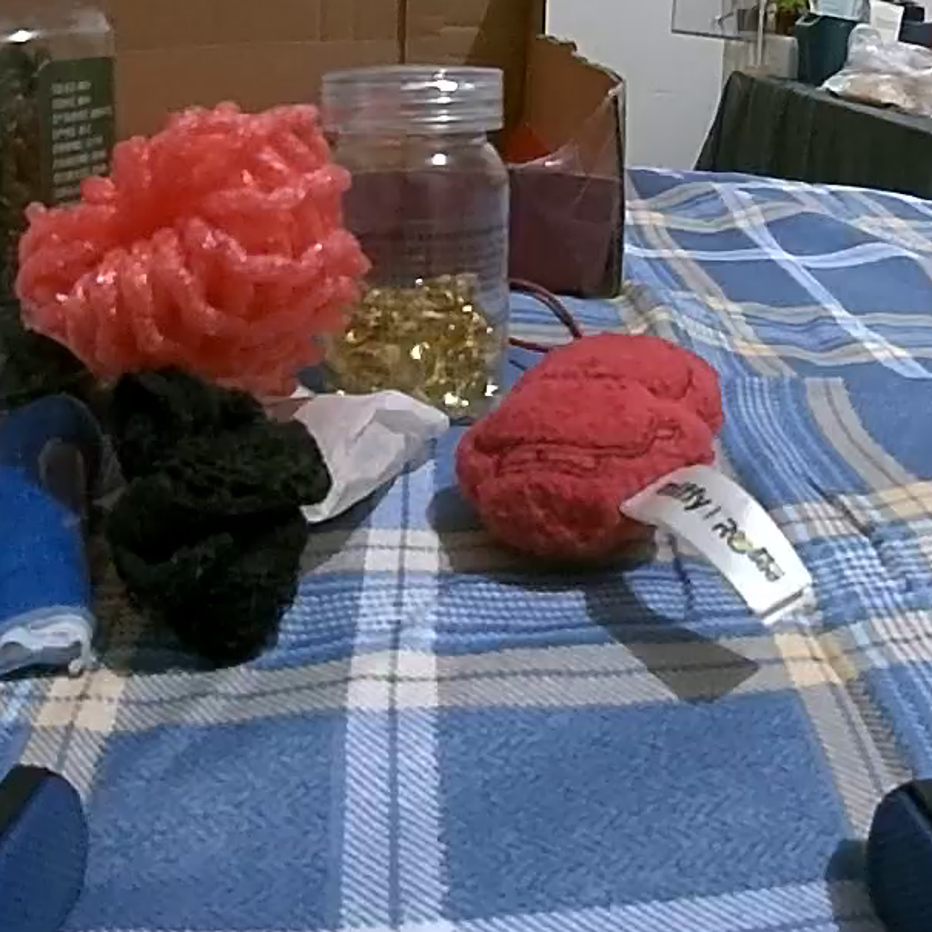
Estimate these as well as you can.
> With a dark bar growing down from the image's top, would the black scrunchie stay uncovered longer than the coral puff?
yes
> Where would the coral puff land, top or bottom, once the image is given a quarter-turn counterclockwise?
bottom
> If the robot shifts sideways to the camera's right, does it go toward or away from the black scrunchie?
away from
